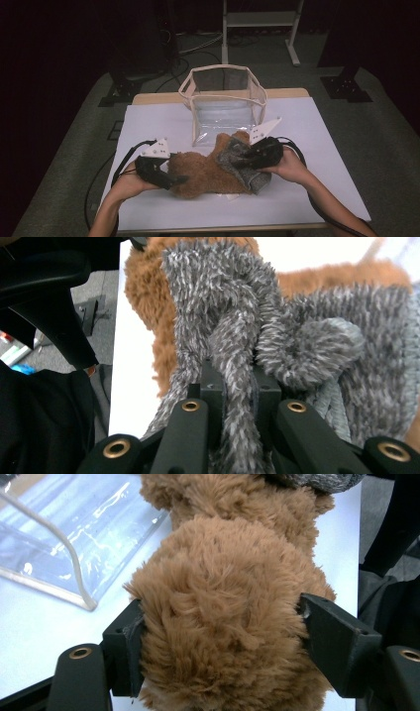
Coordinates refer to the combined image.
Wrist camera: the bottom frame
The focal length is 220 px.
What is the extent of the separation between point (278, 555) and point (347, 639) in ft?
0.147

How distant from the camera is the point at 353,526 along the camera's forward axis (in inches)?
11.86

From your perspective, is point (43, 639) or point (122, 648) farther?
point (43, 639)

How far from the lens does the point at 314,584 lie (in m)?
0.104

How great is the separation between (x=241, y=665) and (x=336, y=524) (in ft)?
0.999

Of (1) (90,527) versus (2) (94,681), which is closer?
(2) (94,681)

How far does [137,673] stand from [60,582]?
241mm

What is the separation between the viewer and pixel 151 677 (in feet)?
0.265

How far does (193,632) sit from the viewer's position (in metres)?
0.079

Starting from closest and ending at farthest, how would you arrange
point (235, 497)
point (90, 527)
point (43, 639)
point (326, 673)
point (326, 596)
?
point (326, 673)
point (326, 596)
point (235, 497)
point (43, 639)
point (90, 527)

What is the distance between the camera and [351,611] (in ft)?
0.779

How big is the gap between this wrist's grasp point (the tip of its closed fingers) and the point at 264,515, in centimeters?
8.8

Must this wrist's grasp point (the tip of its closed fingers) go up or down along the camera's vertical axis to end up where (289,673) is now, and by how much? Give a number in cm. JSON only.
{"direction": "down", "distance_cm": 2.5}

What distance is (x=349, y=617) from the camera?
7.3cm

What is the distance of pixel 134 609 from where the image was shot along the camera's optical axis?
83mm

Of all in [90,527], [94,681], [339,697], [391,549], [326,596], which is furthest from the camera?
[391,549]

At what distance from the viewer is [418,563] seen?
1.071 m

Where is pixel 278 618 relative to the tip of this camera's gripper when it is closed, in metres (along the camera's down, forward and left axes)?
(0.003, -0.028, -0.017)

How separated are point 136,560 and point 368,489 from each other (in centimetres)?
166.8

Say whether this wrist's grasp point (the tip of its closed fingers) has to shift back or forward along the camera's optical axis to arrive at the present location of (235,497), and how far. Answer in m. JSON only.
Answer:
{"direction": "forward", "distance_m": 0.046}

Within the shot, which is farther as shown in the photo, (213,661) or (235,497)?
(235,497)

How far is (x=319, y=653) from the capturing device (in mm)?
81

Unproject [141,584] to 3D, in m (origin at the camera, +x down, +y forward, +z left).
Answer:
(-0.003, 0.087, 0.028)

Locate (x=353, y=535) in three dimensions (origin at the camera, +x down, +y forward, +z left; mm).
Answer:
(-78, 293, -196)

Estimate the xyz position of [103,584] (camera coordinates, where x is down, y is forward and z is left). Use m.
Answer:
(-0.010, 0.255, 0.127)

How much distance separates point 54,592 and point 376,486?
1.811 metres

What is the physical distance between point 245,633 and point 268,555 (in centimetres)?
3.6
